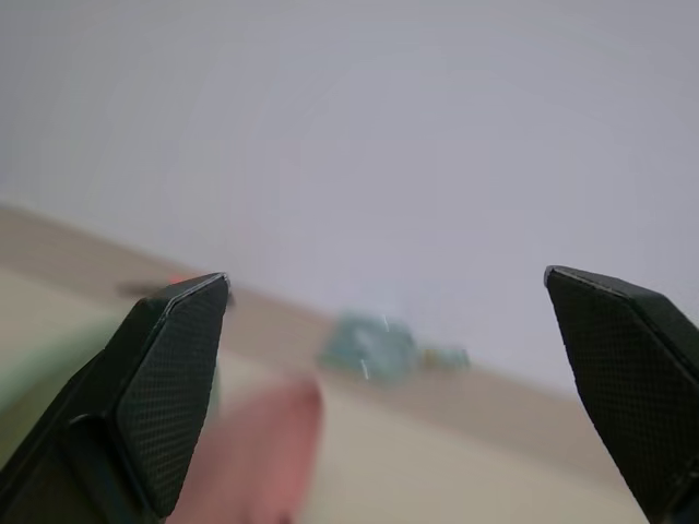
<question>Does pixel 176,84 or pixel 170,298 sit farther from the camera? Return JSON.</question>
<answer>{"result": "pixel 176,84"}</answer>
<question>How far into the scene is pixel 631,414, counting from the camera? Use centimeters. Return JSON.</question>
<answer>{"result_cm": 7.1}</answer>
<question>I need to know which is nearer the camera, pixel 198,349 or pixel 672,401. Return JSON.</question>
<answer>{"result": "pixel 672,401"}</answer>
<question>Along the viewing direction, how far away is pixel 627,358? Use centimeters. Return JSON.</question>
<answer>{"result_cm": 7.2}</answer>
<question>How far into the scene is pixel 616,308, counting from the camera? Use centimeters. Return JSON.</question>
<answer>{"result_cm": 7.5}</answer>
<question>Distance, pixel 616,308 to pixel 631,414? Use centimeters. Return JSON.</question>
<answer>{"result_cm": 1.8}</answer>
